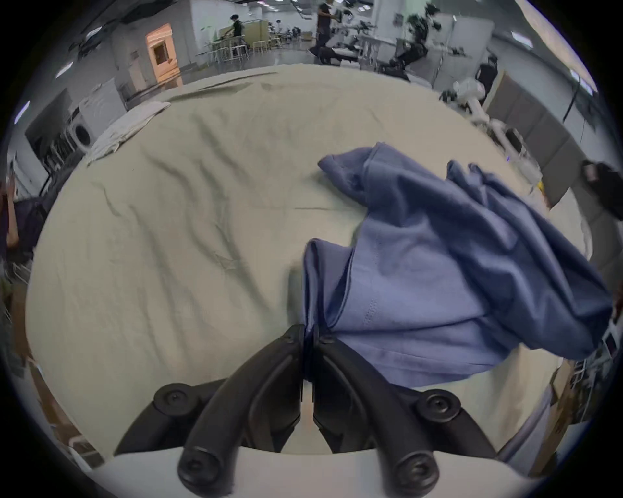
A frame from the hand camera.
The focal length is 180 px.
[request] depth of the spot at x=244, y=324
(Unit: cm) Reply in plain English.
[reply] The spot at x=244, y=324 sits about 12 cm away.
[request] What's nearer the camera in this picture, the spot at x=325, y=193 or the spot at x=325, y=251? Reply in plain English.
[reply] That's the spot at x=325, y=251.
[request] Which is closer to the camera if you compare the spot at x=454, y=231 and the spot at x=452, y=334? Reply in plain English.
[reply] The spot at x=452, y=334.
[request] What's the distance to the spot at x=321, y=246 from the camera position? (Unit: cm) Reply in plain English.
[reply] Close to 13 cm.
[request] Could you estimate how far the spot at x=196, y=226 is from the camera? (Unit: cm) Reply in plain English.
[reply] The camera is 15 cm from the spot at x=196, y=226.
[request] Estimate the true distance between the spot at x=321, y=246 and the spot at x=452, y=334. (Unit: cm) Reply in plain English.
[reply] Looks like 14 cm.
